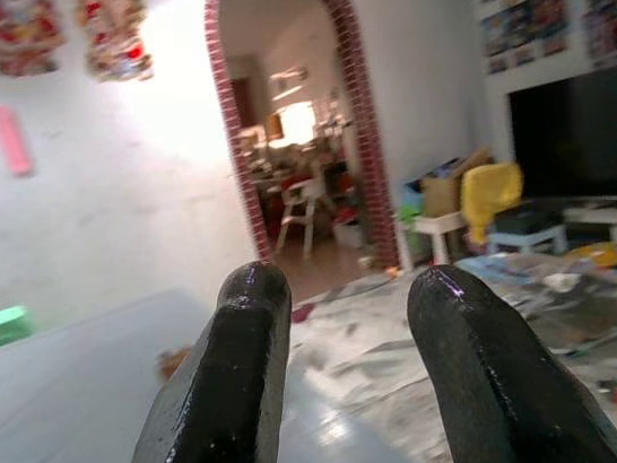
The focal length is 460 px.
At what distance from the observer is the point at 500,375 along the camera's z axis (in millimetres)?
62

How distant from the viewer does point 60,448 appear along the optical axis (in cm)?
43.8

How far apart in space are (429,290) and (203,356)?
0.160 feet

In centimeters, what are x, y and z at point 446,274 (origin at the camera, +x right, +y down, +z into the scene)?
(2.9, 0.9, 9.5)

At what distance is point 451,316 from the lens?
7.9 cm

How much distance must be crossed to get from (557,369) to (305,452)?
310 mm

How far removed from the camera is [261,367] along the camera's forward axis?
0.064 metres

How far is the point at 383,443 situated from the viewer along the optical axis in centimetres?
32.4

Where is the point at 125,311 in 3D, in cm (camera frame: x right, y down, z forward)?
(-36.0, 15.8, 90.9)

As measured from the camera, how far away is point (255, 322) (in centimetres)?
7.4

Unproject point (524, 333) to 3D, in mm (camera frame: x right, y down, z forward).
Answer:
(34, 16, 71)

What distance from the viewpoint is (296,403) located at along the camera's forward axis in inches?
15.96

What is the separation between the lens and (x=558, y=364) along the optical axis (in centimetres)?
6.6

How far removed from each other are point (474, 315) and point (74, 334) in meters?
0.914

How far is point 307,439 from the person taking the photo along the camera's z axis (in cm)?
35.0
